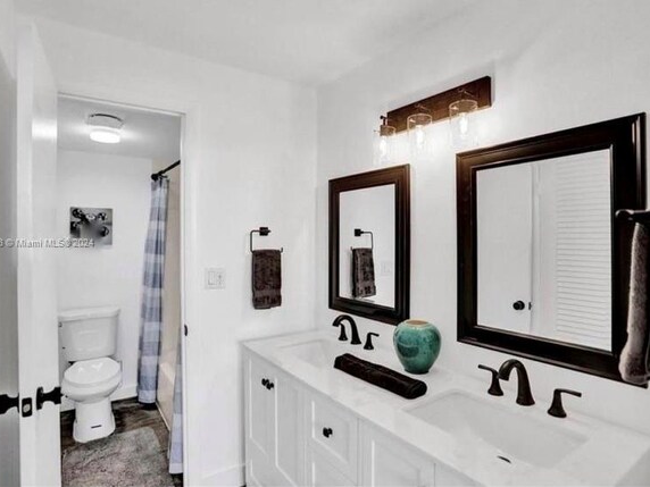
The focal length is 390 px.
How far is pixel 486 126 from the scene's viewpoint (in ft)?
5.22

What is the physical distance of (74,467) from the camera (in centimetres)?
243

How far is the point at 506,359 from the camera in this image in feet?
4.96

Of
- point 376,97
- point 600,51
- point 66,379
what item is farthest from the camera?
point 66,379

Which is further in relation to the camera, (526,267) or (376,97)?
(376,97)

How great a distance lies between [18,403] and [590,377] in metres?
1.68

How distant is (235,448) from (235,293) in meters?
0.88

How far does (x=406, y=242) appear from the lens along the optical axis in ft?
6.26

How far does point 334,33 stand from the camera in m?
1.85

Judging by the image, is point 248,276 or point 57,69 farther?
point 248,276

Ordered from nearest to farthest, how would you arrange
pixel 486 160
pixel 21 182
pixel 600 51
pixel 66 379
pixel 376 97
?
1. pixel 21 182
2. pixel 600 51
3. pixel 486 160
4. pixel 376 97
5. pixel 66 379

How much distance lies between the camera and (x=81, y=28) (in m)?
1.77

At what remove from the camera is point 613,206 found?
1233 mm

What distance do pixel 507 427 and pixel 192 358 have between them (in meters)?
1.53

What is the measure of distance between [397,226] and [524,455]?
3.47ft

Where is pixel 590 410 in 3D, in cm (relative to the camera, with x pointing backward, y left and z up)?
(-128, -85, -54)

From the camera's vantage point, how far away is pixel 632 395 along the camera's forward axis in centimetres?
119

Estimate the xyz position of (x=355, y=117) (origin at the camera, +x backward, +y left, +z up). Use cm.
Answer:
(-222, -17, 71)

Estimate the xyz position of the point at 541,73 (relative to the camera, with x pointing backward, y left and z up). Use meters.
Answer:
(-1.41, -0.77, 0.60)

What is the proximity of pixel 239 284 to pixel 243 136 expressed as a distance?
85cm

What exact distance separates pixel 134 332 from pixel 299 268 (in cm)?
205

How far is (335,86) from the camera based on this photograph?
2.36 metres

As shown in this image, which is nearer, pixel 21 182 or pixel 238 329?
pixel 21 182
